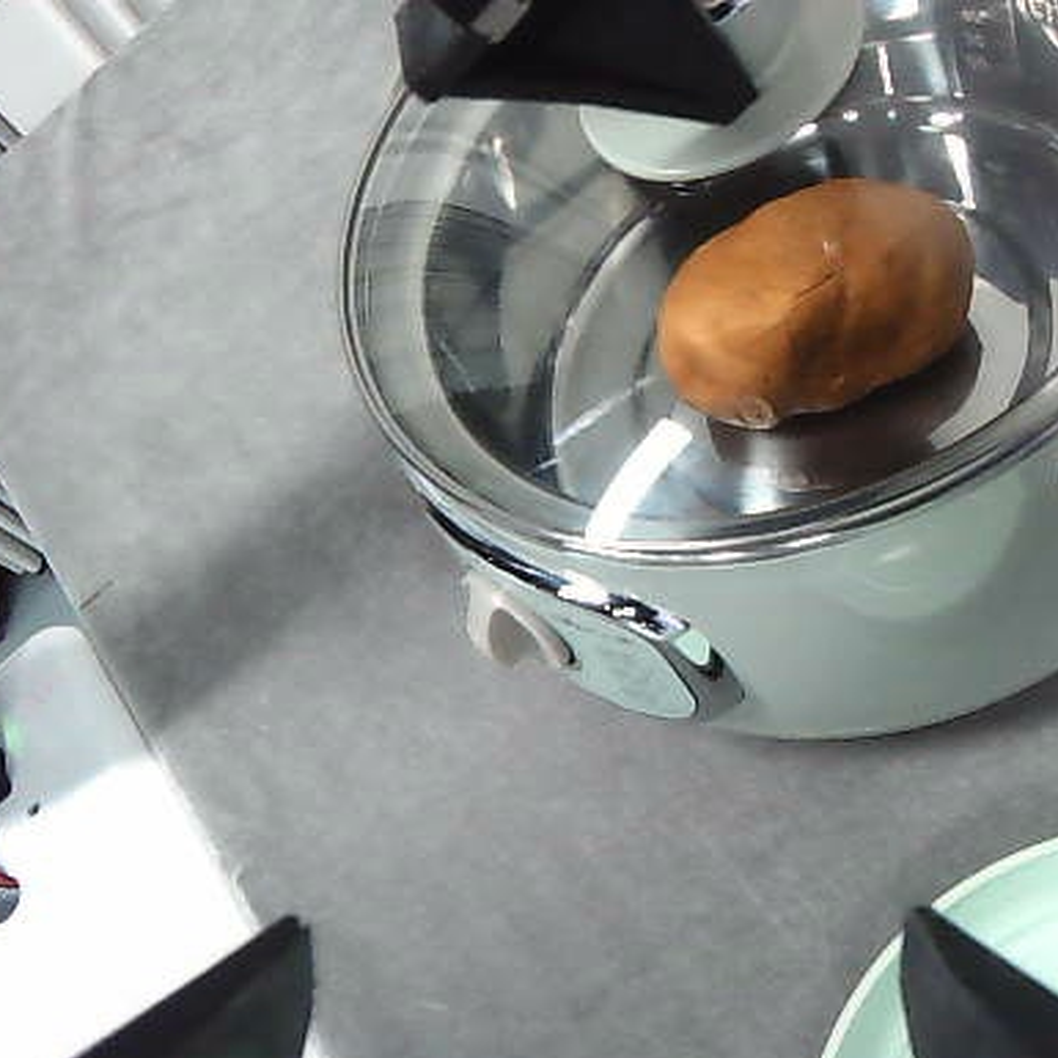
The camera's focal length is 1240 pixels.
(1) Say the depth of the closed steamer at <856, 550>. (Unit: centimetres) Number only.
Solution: 27.9
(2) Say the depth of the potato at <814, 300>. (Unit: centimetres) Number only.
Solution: 34.3
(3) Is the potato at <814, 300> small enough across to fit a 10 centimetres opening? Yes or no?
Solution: Yes.
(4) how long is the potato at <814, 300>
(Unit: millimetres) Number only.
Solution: 94
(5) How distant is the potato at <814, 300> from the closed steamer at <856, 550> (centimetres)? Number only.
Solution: 9.8
